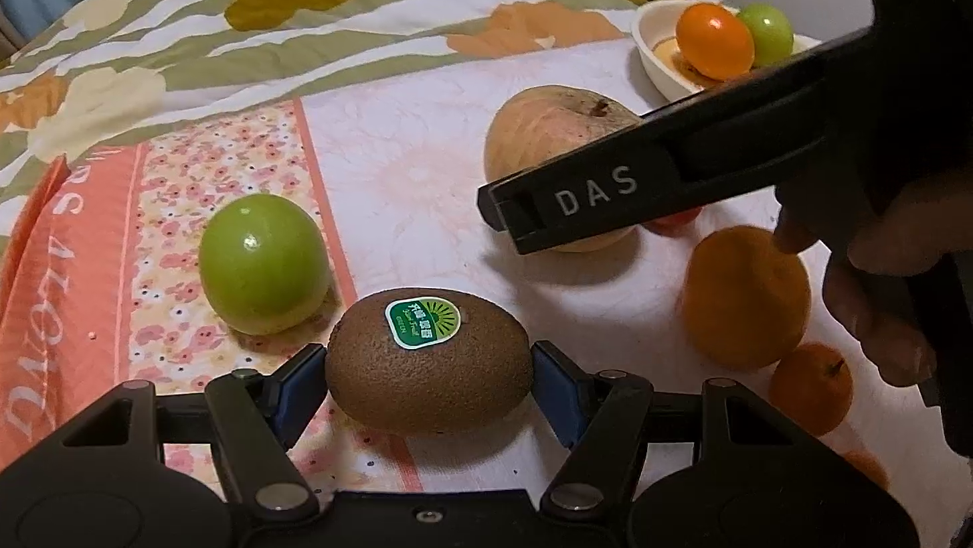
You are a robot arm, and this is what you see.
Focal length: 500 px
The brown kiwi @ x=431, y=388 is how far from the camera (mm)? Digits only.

126

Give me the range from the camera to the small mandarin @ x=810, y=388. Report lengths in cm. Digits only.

14.1

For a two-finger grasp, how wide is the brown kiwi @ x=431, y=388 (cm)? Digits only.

5.8

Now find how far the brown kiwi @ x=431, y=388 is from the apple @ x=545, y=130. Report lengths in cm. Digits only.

10.1

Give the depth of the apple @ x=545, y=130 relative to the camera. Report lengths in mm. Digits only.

176

